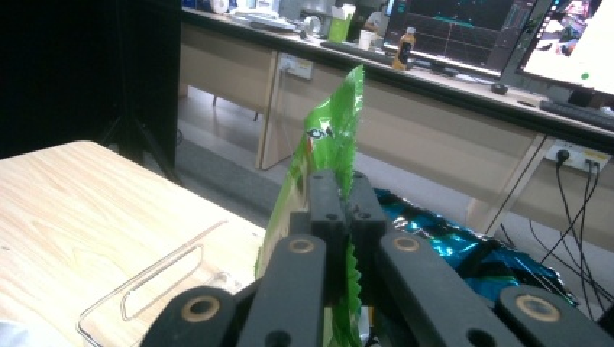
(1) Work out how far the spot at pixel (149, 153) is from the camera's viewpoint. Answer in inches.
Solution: 59.6 inches
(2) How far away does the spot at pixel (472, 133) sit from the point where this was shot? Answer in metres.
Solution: 1.281 metres
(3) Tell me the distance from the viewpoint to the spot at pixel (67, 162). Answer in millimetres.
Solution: 481 millimetres
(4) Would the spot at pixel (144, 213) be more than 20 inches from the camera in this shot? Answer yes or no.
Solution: No
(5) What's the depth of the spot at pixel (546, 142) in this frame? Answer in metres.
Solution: 1.173 metres
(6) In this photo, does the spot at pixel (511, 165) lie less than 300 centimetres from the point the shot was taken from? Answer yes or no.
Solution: Yes
